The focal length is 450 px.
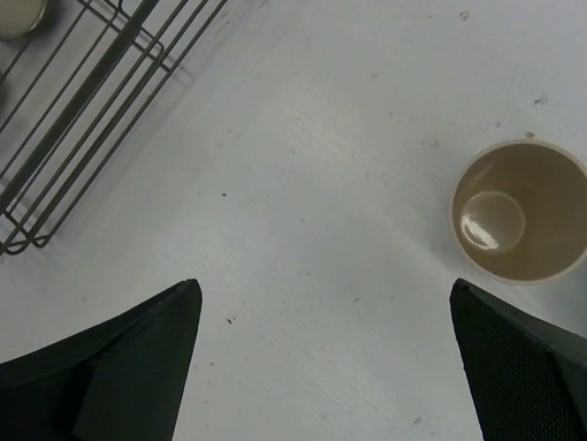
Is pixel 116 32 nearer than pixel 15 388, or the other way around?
pixel 15 388

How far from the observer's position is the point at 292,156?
14.78 inches

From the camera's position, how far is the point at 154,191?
1.337 feet

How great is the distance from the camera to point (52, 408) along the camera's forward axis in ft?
0.235

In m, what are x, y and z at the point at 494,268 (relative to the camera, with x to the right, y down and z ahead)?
(0.128, 0.031, 0.279)

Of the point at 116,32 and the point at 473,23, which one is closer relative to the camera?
the point at 473,23

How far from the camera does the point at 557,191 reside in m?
0.253

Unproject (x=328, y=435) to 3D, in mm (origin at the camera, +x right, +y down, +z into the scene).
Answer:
(28, 170, 354)

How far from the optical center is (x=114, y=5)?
0.433 metres

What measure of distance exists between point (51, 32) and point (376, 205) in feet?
1.166

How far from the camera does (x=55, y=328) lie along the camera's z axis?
0.426 m

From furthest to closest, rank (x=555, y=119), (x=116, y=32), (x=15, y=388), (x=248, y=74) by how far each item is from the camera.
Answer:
(x=116, y=32), (x=248, y=74), (x=555, y=119), (x=15, y=388)

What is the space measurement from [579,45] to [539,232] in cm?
15.0

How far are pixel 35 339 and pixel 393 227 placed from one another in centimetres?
34.2

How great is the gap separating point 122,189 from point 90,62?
0.416 feet

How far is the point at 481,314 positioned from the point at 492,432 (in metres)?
0.028

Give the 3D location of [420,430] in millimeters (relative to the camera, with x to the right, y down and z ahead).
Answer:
(97, 159, 335)

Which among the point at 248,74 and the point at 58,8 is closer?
the point at 248,74

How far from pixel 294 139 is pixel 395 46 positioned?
0.111m

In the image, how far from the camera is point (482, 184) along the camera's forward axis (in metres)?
0.314

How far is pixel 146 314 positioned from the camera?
108 mm

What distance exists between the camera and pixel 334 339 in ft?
1.172

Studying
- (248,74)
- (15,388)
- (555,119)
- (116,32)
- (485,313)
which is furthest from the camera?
(116,32)
